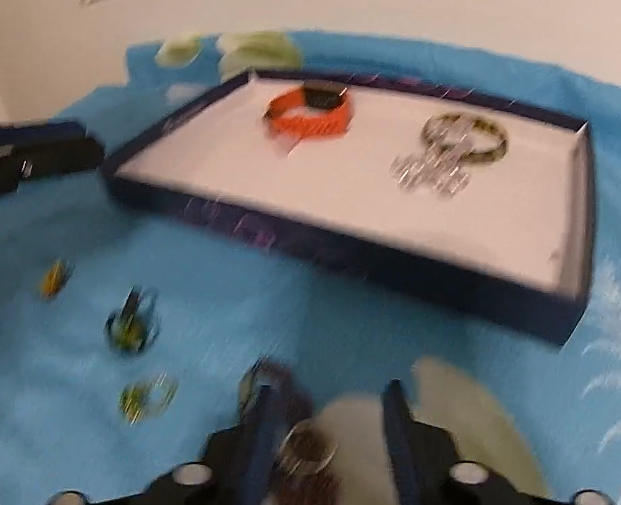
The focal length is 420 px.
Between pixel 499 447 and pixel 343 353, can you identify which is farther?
pixel 343 353

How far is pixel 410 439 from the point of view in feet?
0.28

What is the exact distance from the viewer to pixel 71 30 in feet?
2.03

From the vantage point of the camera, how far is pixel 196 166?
0.29 m

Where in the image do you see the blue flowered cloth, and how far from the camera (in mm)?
(19,436), 147 mm

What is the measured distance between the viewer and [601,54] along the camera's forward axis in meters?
0.27

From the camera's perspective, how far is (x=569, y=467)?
113 millimetres

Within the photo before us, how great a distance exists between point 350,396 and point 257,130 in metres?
0.24

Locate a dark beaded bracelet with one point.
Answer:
(304, 476)

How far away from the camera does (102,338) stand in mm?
187

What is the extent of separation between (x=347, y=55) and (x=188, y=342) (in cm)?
33.0

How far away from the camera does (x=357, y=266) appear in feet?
0.61

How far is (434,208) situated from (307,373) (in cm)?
12.2

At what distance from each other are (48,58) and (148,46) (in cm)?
40.5

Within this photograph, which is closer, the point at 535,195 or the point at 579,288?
the point at 579,288

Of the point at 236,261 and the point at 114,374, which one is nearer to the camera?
the point at 114,374

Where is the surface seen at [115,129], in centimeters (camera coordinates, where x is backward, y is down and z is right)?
(-38.4, -13.0, -20.1)

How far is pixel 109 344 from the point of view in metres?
0.18

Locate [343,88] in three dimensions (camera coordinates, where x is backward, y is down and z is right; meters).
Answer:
(-0.312, -0.130, 0.025)
